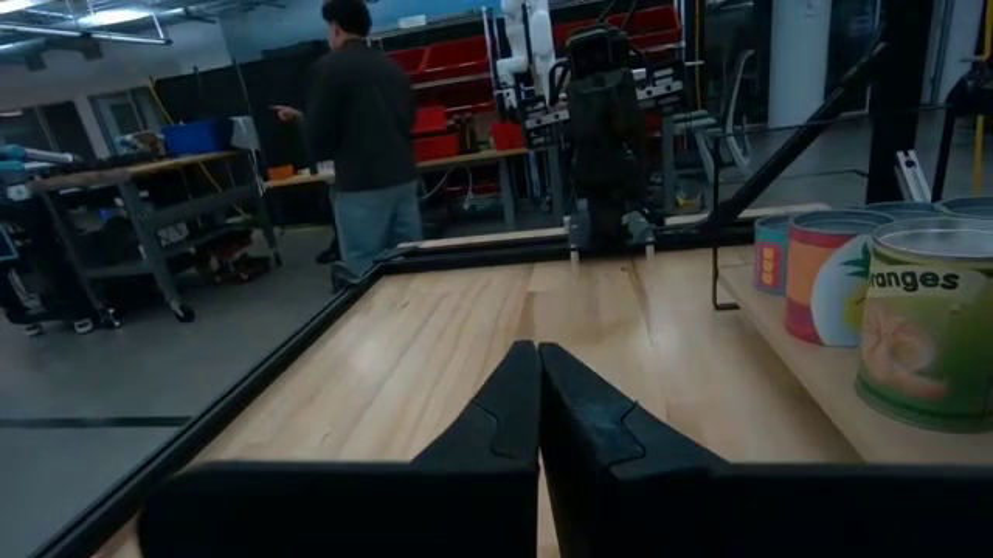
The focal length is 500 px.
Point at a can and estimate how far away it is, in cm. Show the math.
Position in the image: (925, 355)
Opposite edges: (924, 219), (924, 427)
Size in the image = 427 - 219 = 208 px
Actual size ~ 11.8 cm
Distance from the camera = focal length * actual size / size in the image = 500 * 11.8 / 208 = 28.4 cm
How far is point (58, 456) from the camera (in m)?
2.105
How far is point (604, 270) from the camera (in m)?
0.699
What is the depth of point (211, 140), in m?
3.748
